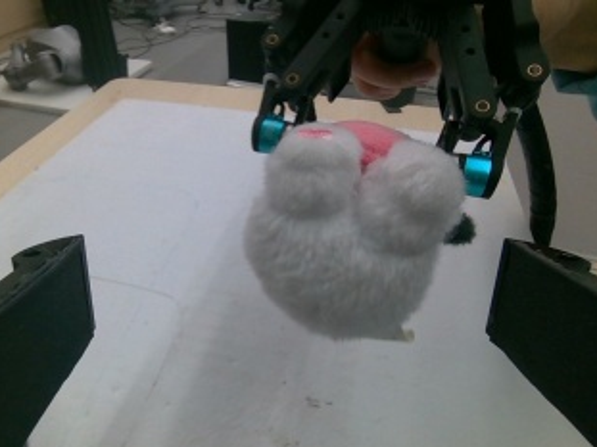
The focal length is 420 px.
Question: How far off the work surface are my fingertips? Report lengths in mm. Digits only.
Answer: 170

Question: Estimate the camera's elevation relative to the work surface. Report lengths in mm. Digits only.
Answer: 250

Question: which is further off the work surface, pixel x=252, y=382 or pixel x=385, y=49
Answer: pixel x=385, y=49

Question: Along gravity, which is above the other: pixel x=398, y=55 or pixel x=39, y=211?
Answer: pixel x=398, y=55

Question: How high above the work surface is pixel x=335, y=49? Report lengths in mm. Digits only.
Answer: 193

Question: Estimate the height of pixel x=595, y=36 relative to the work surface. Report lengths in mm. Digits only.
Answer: 182

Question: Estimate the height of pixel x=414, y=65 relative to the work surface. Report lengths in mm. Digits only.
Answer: 173

